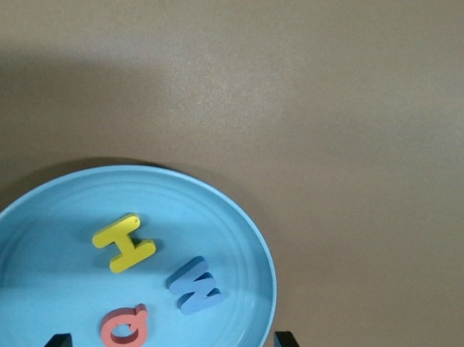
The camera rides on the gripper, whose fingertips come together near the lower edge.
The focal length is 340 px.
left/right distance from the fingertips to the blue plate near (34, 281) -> 9.2 centimetres to the left
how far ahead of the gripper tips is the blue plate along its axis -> 5.5 centimetres
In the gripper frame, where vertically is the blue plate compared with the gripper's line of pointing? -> 1.0 centimetres up
